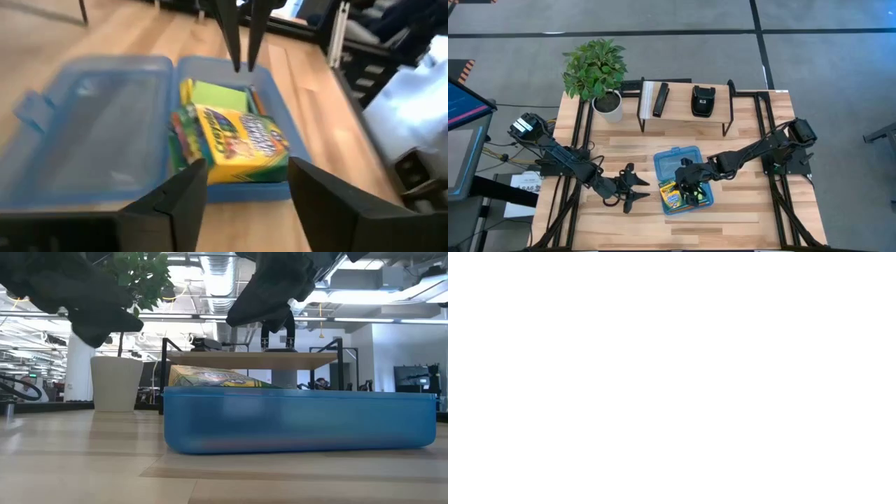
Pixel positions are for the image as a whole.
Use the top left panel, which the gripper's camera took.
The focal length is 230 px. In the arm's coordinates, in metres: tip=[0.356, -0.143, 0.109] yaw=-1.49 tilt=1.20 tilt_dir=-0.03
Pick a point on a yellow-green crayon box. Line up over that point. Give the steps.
Yellow-green crayon box: at (238, 143)
Spot straight below the gripper: (202, 251)
Offset right in the picture: about 0.013 m
Offset up in the picture: about 0.067 m
Picture right, in the arm's axes = (cos(yaw), sin(yaw)) = (cos(-1.49), sin(-1.49)) = (0.081, -0.997)
Picture up, in the arm's axes = (-sin(yaw), cos(yaw)) = (0.997, 0.081)
Move = offset right * picture right + offset up * picture up = 0.013 * (0.081, -0.997) + 0.067 * (0.997, 0.081) = (0.068, -0.008) m
Target = tip + move = (0.356, -0.143) + (0.068, -0.008) = (0.424, -0.151) m
Distance to move = sqrt(0.068^2 + (-0.008)^2) = 0.068 m
Lined up already (within 0.02 m)? 0.068 >= 0.02, so no
